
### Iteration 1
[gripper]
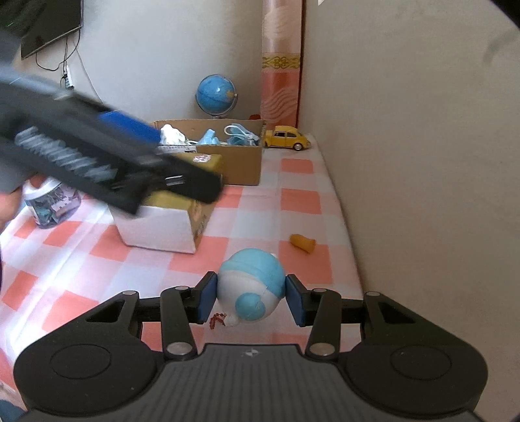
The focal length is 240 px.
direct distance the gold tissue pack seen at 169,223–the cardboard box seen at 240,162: 15.2 cm.

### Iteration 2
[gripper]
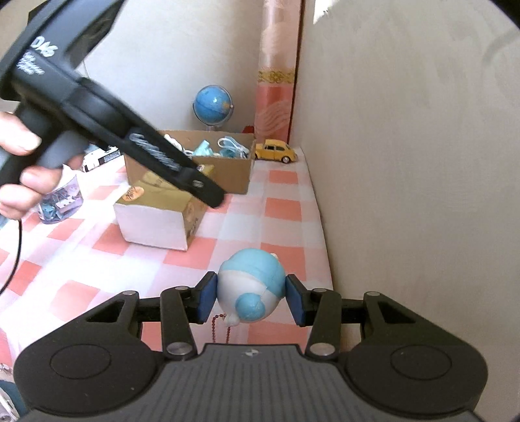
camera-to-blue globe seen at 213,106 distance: 108.7 cm.
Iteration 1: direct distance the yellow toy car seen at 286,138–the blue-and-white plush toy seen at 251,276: 40.6 cm.
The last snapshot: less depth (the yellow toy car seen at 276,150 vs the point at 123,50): The yellow toy car seen at 276,150.
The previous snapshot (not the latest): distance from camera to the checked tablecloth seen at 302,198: 33.5 cm.
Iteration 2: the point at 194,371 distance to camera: 4.7 cm.
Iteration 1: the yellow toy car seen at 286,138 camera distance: 47.1 cm.
